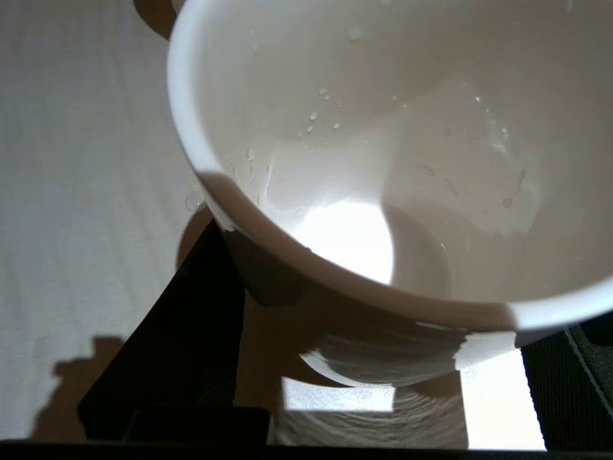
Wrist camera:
The direct distance between the little tea at (417, 255) and the spot at pixel (426, 186) works out to 2.8 cm.
The camera depth at the little tea at (417, 255) is 15.9 cm.
Of the spot at pixel (19, 137) and the spot at pixel (433, 251), the shallower in depth is the spot at pixel (433, 251).
